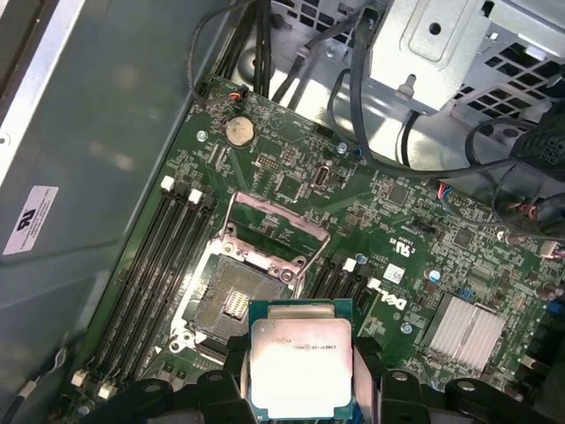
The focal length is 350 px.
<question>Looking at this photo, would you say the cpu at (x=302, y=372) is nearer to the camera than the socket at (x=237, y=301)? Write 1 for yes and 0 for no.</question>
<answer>1</answer>
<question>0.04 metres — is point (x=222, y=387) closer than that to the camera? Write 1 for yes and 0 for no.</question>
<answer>0</answer>
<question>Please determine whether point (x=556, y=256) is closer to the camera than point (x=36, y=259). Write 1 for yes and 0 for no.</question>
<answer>0</answer>
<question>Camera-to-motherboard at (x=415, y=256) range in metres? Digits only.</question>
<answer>0.260</answer>
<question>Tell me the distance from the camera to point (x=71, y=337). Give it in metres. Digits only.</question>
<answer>0.248</answer>
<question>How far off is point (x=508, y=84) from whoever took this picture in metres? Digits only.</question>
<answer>0.217</answer>
